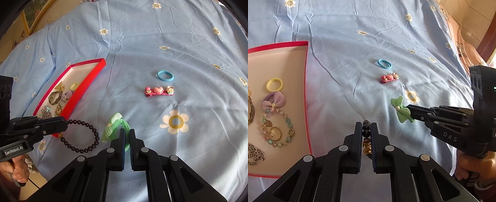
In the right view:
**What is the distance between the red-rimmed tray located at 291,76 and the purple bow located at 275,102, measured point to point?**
7.3 centimetres

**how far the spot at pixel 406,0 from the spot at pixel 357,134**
73.1 centimetres

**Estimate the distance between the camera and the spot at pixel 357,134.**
9.3 centimetres

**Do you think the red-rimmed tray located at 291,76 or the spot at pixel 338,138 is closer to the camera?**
the spot at pixel 338,138

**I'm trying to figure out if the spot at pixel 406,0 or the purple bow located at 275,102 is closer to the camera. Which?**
the purple bow located at 275,102

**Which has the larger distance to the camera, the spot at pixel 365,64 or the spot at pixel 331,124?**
the spot at pixel 365,64

